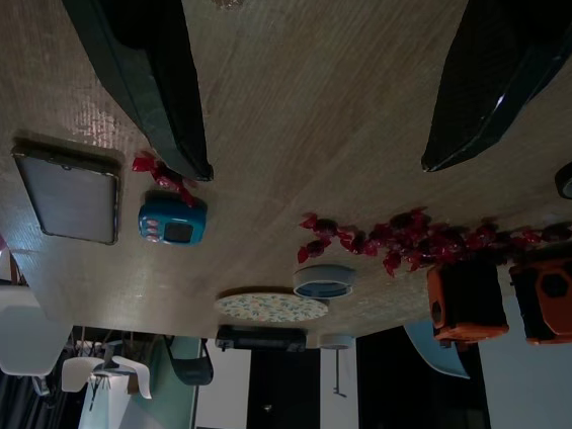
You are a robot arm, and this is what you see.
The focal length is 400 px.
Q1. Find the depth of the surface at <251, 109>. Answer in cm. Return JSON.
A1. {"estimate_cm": 24.1}

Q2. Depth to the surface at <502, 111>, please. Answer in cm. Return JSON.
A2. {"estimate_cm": 7.6}

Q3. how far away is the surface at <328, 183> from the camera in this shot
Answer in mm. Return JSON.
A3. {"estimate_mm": 316}

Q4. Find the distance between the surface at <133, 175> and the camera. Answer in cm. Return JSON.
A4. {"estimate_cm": 31.1}

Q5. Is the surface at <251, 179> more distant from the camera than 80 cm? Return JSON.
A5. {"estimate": false}

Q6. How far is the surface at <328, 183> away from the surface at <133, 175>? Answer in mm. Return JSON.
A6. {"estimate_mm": 150}

